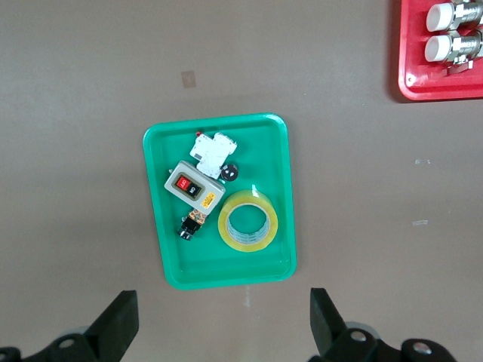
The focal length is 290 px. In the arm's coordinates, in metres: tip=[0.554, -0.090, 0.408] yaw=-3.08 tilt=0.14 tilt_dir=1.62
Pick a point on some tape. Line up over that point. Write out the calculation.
Tape: at (242, 241)
Where the gripper would land: (238, 173)
Error right in the image ≈ 0.005 m
Error up in the image ≈ -0.133 m
Image right, in the arm's axes = (cos(yaw), sin(yaw)) = (cos(-3.08), sin(-3.08)) = (-0.998, -0.062)
Image up, in the arm's axes = (-sin(yaw), cos(yaw)) = (0.062, -0.998)
Move = error right · image right + error up · image up = 0.005 · (-0.998, -0.062) + (-0.133) · (0.062, -0.998) = (-0.013, 0.132) m
Goal = tip + move = (0.554, -0.090) + (-0.013, 0.132) = (0.541, 0.042) m
Length of the move = √((-0.013)² + 0.132²) = 0.133 m
Lined up to begin with (within 0.02 m)? 0.133 ≥ 0.02, so no
